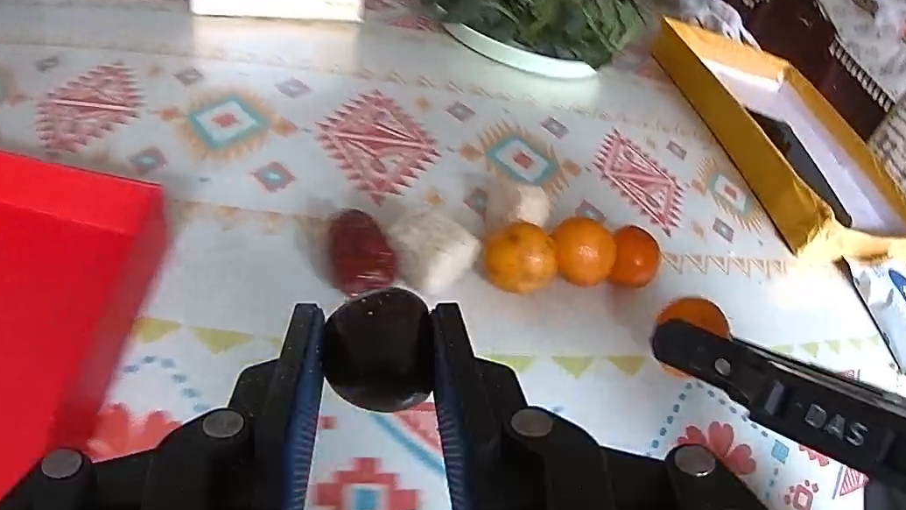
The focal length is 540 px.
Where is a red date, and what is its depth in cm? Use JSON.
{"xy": [360, 251], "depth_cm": 22.5}
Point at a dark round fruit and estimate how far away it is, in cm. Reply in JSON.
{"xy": [377, 349], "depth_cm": 11.3}
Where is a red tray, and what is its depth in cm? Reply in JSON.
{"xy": [12, 255], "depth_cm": 20.8}
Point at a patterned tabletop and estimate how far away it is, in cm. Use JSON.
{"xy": [240, 80], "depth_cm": 35.0}
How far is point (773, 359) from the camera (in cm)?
13.8
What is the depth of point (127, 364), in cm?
18.8
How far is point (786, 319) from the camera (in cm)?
26.1
